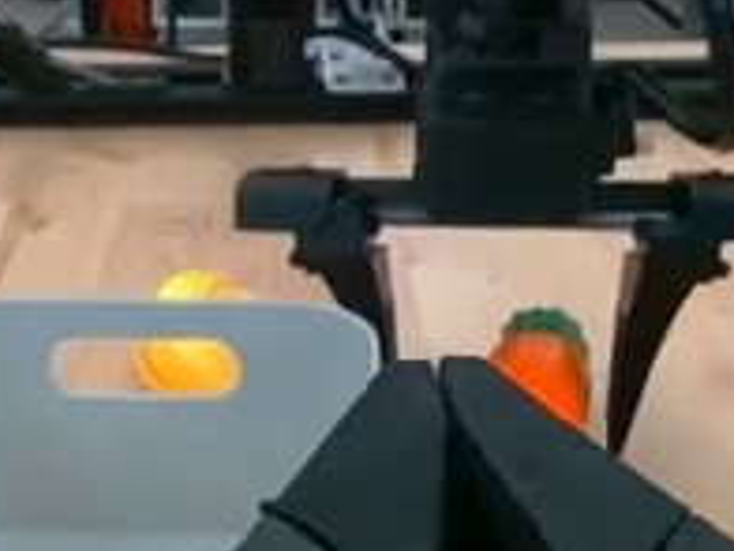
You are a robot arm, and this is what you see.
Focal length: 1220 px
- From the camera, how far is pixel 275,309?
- Close to 13.9 inches.
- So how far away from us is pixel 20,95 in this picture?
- Pixel 20,95 sits about 28.6 inches away.
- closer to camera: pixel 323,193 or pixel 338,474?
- Pixel 338,474 is in front.
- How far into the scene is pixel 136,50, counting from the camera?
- Roughly 32.1 inches.
